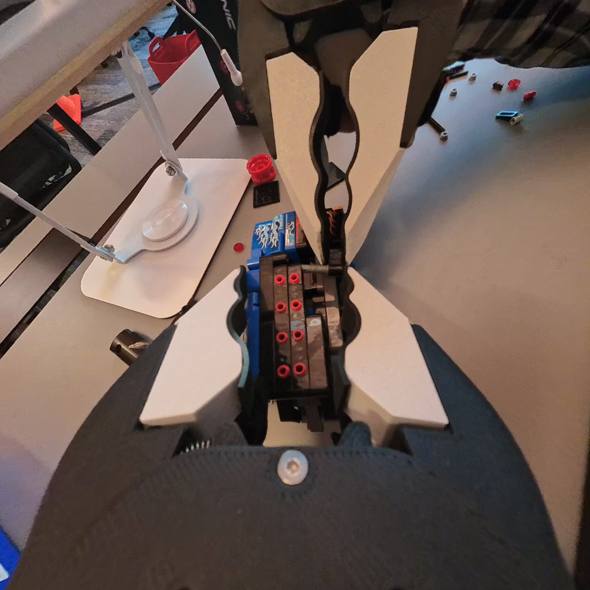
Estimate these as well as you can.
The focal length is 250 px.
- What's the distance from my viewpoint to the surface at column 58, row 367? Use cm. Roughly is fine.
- 26 centimetres
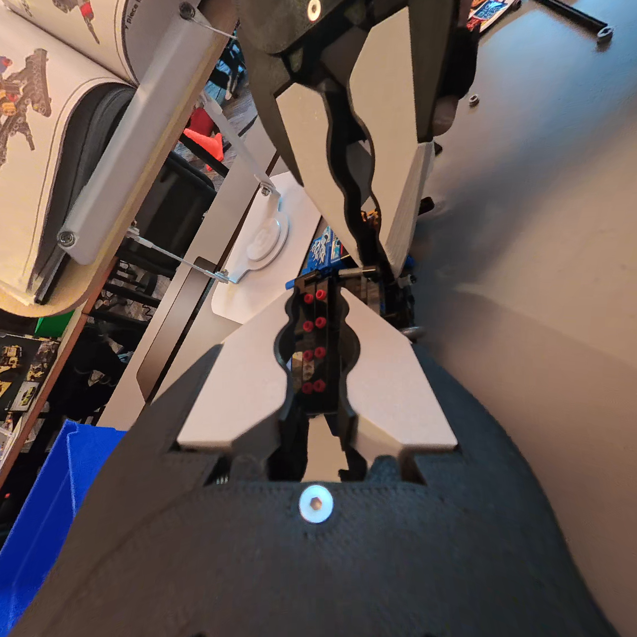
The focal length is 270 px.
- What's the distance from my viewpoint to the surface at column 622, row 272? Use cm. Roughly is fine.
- 14 centimetres
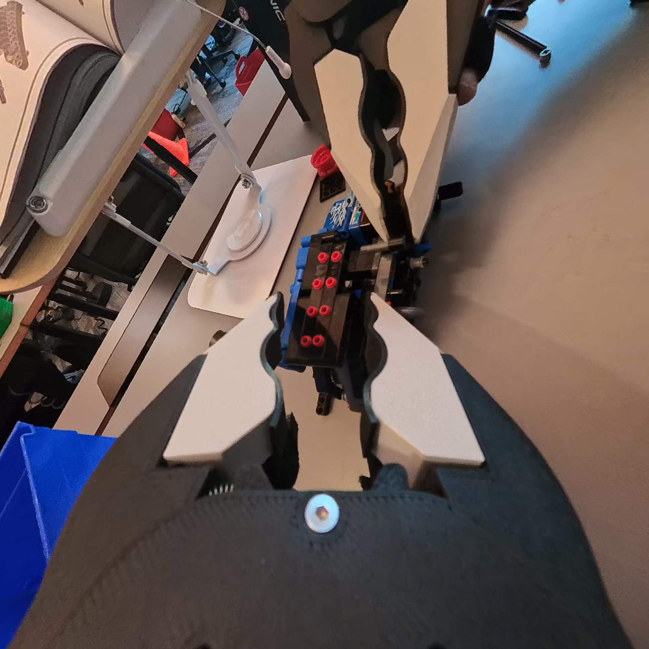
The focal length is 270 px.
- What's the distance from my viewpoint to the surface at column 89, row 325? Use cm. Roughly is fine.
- 269 centimetres
